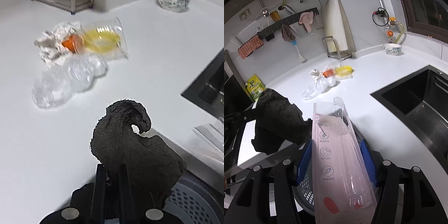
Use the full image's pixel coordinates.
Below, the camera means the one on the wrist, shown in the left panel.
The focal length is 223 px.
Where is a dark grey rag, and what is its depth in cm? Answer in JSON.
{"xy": [135, 151], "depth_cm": 12.6}
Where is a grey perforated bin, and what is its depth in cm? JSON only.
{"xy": [195, 207], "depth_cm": 35.2}
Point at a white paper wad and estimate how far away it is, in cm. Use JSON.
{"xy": [53, 40], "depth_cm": 38.5}
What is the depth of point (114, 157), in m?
0.12
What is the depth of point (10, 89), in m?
0.35
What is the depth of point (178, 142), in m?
0.30
